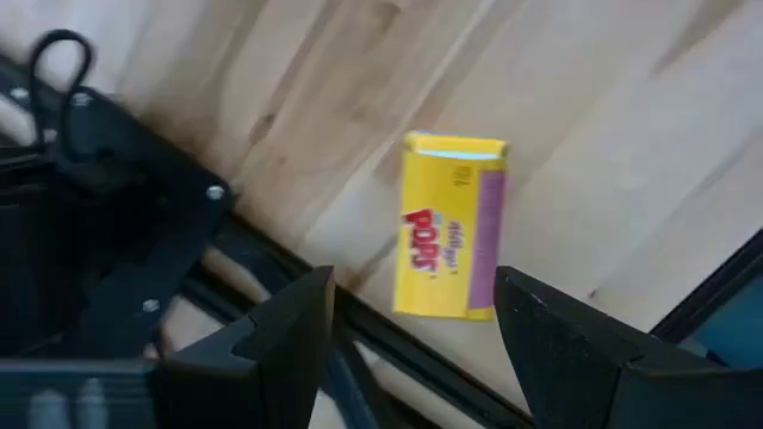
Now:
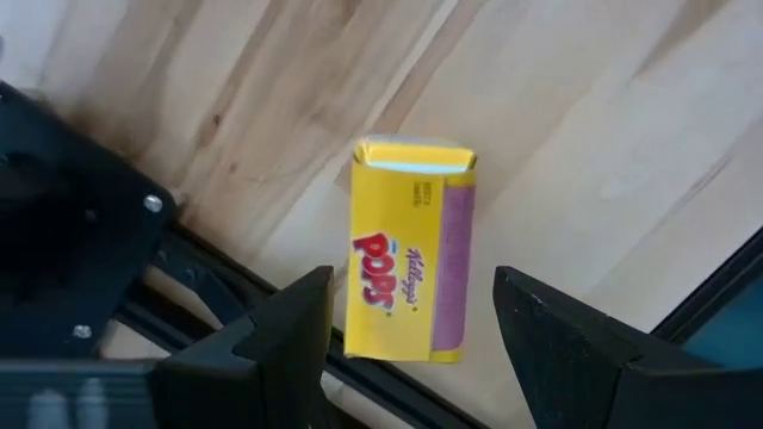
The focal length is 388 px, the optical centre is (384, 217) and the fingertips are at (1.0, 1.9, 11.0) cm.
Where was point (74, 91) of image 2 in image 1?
[147, 94]
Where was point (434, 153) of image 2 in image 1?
[472, 143]
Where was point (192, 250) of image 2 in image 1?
[247, 235]
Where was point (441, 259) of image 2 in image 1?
[477, 230]
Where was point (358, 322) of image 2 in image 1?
[406, 284]
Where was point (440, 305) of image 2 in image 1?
[476, 270]
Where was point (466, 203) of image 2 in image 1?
[499, 184]
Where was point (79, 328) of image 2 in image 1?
[147, 302]
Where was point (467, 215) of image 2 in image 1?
[500, 194]
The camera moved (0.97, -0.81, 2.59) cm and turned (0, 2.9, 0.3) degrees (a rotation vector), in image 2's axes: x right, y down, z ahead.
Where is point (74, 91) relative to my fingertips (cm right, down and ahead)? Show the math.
Match in image 1: (147, 94)
Lens distortion: small
With the camera's turn undone = (147, 94) rotated by (0, -2.9, -0.3) degrees = (118, 91)
Disparity in x = 118 − 74 = 44 px
Pixels from centre = 118 − 384 = -266 px
Depth = (focal length × move right − pixels from centre × move ahead) / disparity = (388 × 0.97 − (-266) × 2.59) / 44 = (376.36 − (-688.94)) / 44 = 1065.3 / 44 = 24.2 cm
Right of the camera ≈ -19.6 cm
Down from the camera ≈ -8.0 cm
Offset = (right, down, depth) − fingertips = (-19.6, -8.0, 24.2) − (1.0, 1.9, 11.0) = (-20.6, -9.9, 13.2) cm
Would the fingertips close on that exact spot? no
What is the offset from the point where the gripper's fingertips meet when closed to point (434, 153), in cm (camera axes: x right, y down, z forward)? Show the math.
Match in image 1: (472, 143)
Lens distortion: small
With the camera's turn undone = (472, 143) rotated by (0, -2.9, -0.3) degrees = (451, 143)
Disparity in x = 451 − 434 = 17 px
Pixels from centre = 451 − 384 = 67 px
Depth = (focal length × move right − pixels from centre × move ahead) / disparity = (388 × 0.97 − 67 × 2.59) / 17 = (376.36 − 173.53) / 17 = 202.83 / 17 = 11.9 cm
Right of the camera = (x − centre x) × depth / focal length = (434 − 384) × 11.9 / 388 = 1.5 cm
Down from the camera = (y − centre y) × depth / focal length = (153 − 217) × 11.9 / 388 = -2.0 cm
Offset = (right, down, depth) − fingertips = (1.5, -2.0, 11.9) − (1.0, 1.9, 11.0) = (0.5, -3.9, 0.9) cm
Would the fingertips close on that exact spot? no
